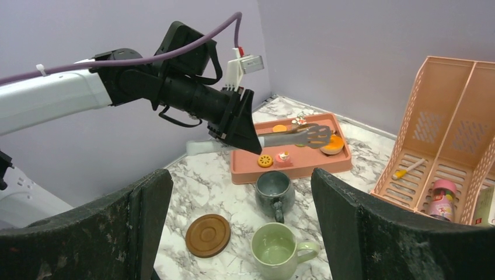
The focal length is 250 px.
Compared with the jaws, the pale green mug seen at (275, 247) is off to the right.
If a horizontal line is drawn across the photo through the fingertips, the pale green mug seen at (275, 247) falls below it.
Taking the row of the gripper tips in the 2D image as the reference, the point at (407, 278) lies below it.
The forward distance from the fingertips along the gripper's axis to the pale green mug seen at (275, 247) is 89 millimeters.
